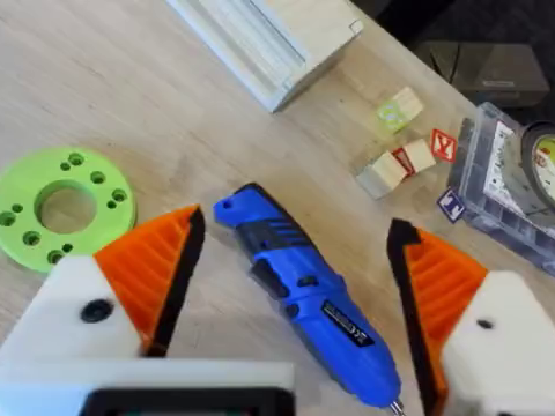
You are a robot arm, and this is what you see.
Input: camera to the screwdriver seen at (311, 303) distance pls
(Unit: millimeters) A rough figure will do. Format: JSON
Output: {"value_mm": 311}
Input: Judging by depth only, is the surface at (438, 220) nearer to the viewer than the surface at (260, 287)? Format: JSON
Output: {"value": false}
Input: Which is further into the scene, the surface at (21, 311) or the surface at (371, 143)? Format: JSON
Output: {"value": "surface at (371, 143)"}
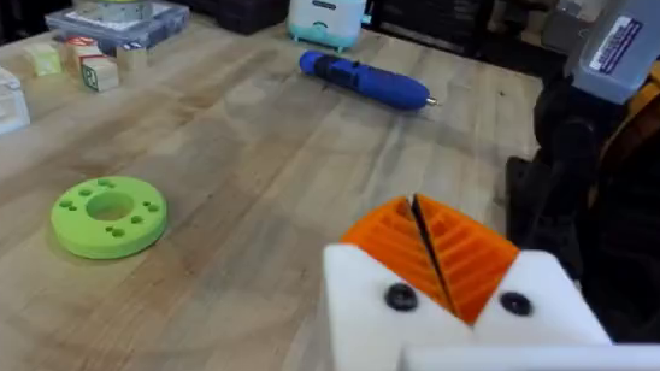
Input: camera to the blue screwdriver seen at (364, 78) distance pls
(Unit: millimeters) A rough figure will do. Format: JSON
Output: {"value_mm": 654}
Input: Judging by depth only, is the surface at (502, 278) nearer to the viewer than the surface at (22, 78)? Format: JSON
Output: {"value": true}
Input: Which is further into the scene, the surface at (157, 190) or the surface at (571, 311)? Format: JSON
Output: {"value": "surface at (157, 190)"}
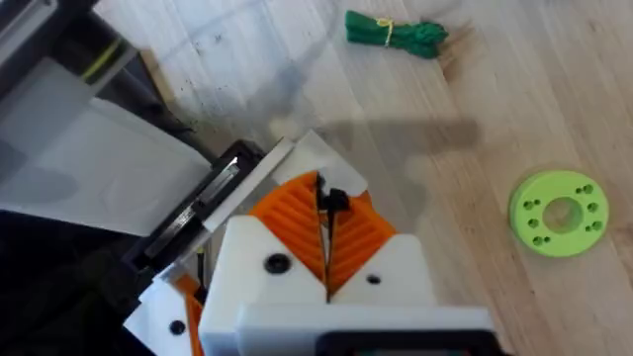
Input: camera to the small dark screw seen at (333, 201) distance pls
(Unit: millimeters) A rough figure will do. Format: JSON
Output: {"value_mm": 182}
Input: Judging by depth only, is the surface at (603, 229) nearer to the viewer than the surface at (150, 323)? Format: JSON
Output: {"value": false}
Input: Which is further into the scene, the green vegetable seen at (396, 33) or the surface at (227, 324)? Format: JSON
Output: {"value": "green vegetable seen at (396, 33)"}
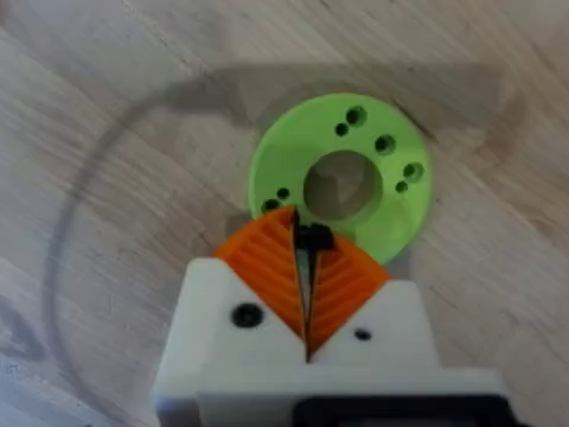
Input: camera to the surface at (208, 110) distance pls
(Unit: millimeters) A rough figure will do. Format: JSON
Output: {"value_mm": 209}
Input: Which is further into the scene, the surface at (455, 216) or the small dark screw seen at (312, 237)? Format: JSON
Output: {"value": "surface at (455, 216)"}
